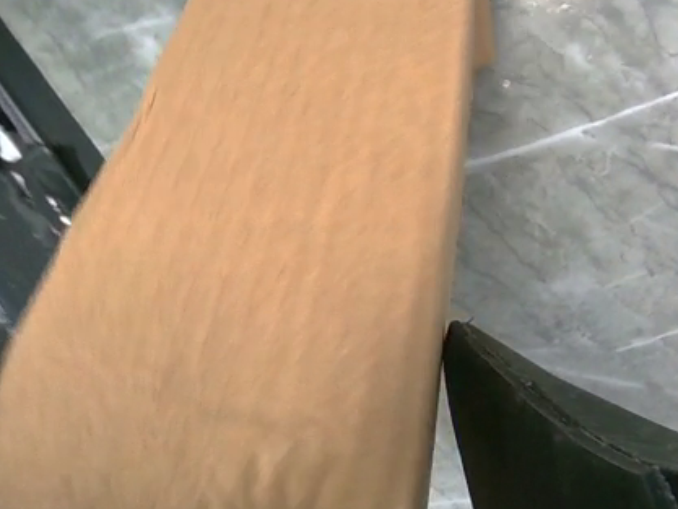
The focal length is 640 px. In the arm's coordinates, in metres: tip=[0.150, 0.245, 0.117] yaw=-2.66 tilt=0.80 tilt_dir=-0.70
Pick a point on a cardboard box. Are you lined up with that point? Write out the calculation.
Cardboard box: at (205, 439)
Going straight down, the gripper lands at: (269, 337)
Gap right in the picture ≈ 0.018 m, ignoring height (the point only appears left of the landing spot because of the viewpoint)
Gap up in the picture ≈ 0.003 m
Picture right, in the arm's axes = (cos(yaw), sin(yaw)) = (cos(-2.66), sin(-2.66)) = (-0.886, -0.463)
Picture up, in the arm's axes = (-sin(yaw), cos(yaw)) = (0.463, -0.886)
Move = gap right * picture right + gap up * picture up = 0.018 * (-0.886, -0.463) + 0.003 * (0.463, -0.886) = (-0.015, -0.011) m
Target = tip + move = (0.150, 0.245) + (-0.015, -0.011) = (0.135, 0.234) m
Length of the move = sqrt((-0.015)^2 + (-0.011)^2) = 0.019 m
Lined up (within 0.02 m)? 0.019 < 0.02, so yes
